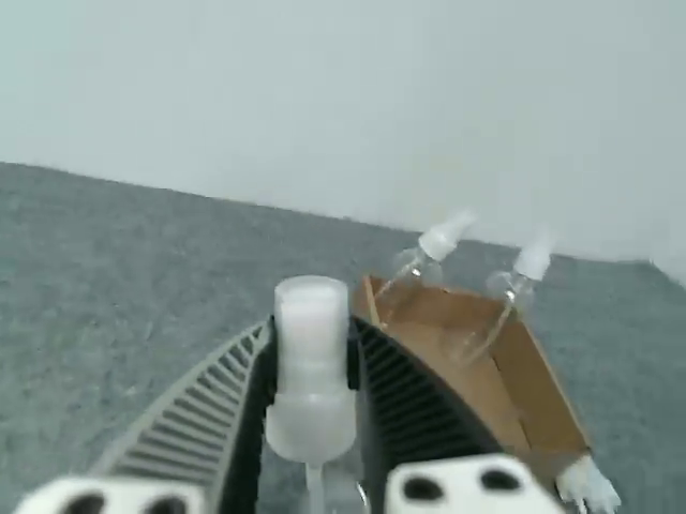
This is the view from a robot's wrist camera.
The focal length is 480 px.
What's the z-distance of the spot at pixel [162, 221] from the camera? 50.9 cm
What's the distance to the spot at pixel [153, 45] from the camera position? 49.9 cm
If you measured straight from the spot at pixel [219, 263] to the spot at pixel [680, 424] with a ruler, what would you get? 51.3 cm
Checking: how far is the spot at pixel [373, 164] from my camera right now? 62.6 cm
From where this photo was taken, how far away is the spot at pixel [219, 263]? 49.1 cm
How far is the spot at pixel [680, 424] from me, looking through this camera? 51.1 cm
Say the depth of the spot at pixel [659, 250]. 78.2 cm
